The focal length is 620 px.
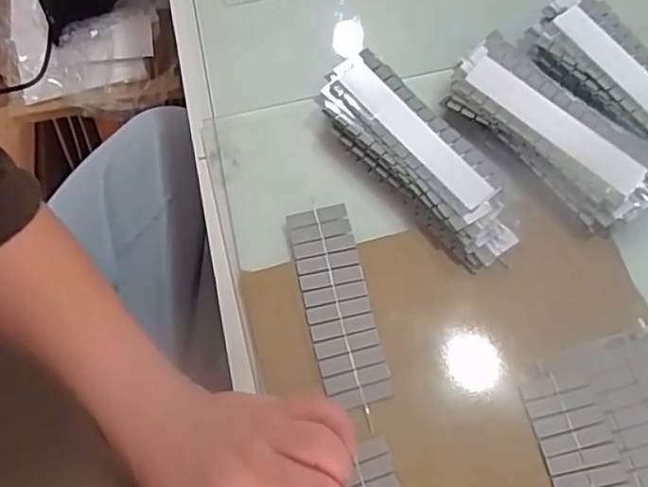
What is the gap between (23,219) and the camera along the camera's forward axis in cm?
35.9

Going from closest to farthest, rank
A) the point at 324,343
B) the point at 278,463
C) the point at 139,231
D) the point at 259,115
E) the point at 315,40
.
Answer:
the point at 278,463
the point at 324,343
the point at 259,115
the point at 139,231
the point at 315,40

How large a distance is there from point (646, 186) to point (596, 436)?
15.6cm

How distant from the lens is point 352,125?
0.404 meters

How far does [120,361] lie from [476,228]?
0.222 meters

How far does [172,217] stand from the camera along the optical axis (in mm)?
539

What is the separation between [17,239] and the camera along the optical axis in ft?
1.145

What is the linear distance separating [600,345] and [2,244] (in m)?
0.346

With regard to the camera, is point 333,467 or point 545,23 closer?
point 333,467

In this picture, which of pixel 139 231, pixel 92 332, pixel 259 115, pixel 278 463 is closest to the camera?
pixel 278 463

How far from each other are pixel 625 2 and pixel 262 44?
1.128 ft

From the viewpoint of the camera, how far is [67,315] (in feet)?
1.109

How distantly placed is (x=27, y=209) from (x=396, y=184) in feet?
0.737

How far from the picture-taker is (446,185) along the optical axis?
1.279ft

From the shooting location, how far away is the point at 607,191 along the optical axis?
0.385 m

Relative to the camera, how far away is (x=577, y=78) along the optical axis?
1.369 ft

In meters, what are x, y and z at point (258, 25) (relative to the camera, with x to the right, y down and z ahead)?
(-0.067, -0.224, 0.638)

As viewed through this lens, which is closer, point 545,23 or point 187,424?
point 187,424

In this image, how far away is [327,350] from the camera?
374mm

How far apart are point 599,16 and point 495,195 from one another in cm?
15.6

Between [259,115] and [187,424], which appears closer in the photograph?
[187,424]

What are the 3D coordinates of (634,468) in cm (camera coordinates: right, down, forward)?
(17.0, 12.3, 34.1)

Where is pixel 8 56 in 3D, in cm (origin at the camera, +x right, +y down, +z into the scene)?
(-37.8, -22.3, 74.1)
